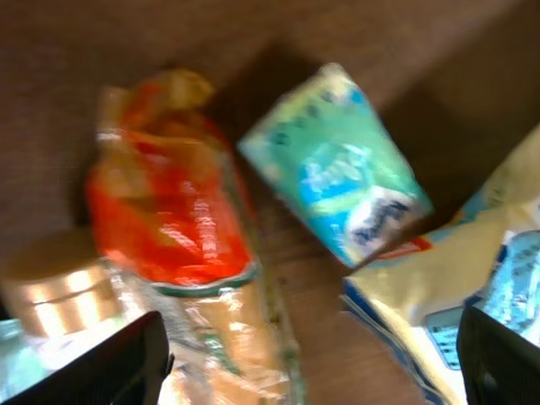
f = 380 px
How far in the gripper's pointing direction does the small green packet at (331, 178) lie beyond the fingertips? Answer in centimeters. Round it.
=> The small green packet at (331, 178) is 7 cm ahead.
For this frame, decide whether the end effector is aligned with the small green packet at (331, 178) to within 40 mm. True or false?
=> true
